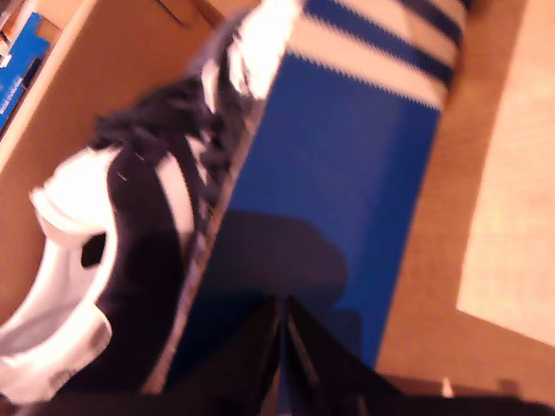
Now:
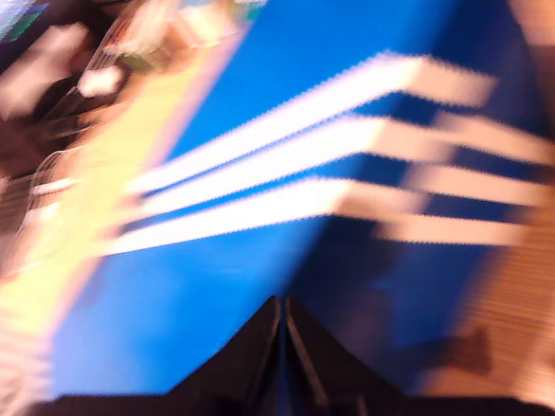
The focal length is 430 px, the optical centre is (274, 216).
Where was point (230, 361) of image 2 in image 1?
on the gripper
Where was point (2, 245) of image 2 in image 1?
out of view
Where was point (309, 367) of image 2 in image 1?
on the gripper
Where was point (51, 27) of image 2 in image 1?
out of view
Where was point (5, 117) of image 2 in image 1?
out of view
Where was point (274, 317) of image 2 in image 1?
on the gripper
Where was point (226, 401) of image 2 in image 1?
on the gripper
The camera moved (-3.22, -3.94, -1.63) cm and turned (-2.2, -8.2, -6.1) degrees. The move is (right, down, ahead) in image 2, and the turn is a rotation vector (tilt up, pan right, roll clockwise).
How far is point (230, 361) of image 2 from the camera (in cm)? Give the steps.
Match in image 1: it moves with the camera, so can't triangulate
Depth by eye ~ 9.1 cm
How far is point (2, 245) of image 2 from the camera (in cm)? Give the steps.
Match in image 1: out of view, so can't triangulate
Depth by eye ~ 81.2 cm
